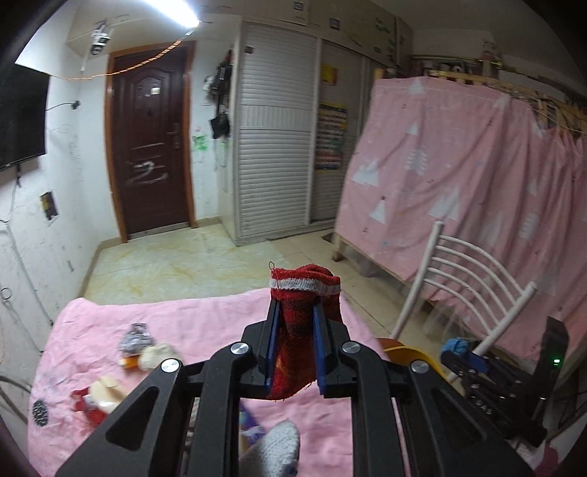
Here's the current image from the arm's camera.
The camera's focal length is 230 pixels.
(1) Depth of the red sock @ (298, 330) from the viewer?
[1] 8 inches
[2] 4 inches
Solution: 2
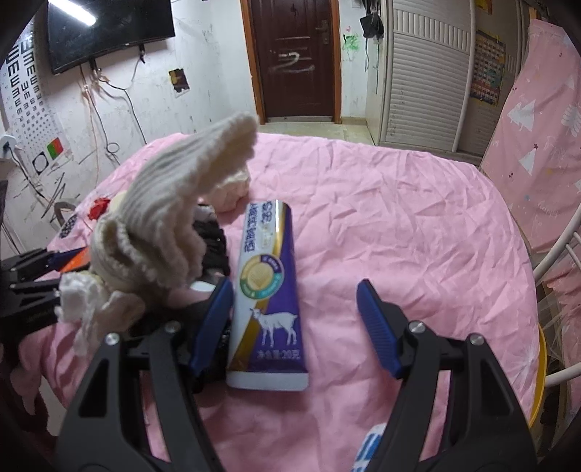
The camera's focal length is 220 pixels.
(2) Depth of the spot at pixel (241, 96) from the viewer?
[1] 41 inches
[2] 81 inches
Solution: 2
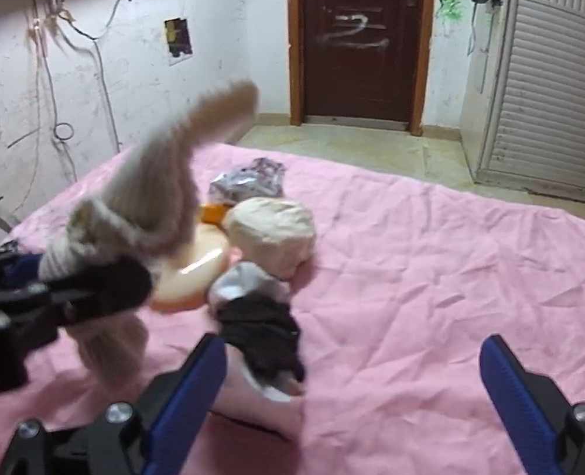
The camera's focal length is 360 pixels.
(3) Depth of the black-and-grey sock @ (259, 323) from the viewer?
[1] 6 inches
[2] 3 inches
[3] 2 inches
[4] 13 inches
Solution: 1
